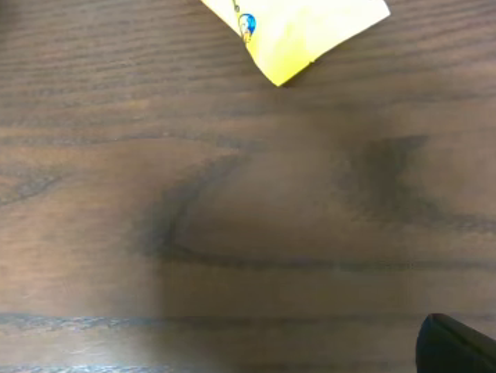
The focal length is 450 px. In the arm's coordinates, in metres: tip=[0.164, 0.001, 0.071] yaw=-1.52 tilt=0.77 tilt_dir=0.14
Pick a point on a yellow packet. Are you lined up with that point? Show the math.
Yellow packet: pixel (286, 0)
Spot straight below the gripper: (210, 348)
Gap right in the picture ~ 0.034 m
Gap up in the picture ~ 0.136 m
Picture right, in the arm's axes = (cos(yaw), sin(yaw)) = (cos(-1.52), sin(-1.52)) = (0.051, -0.999)
Picture up, in the arm's axes = (-sin(yaw), cos(yaw)) = (0.999, 0.051)
Move = gap right * picture right + gap up * picture up = 0.034 * (0.051, -0.999) + 0.136 * (0.999, 0.051) = (0.138, -0.027) m
Target = tip + move = (0.164, 0.001) + (0.138, -0.027) = (0.302, -0.026) m
Distance to move = sqrt(0.138**2 + (-0.027)**2) = 0.141 m
Lined up (within 0.02 m)? 0.141 >= 0.02, so no
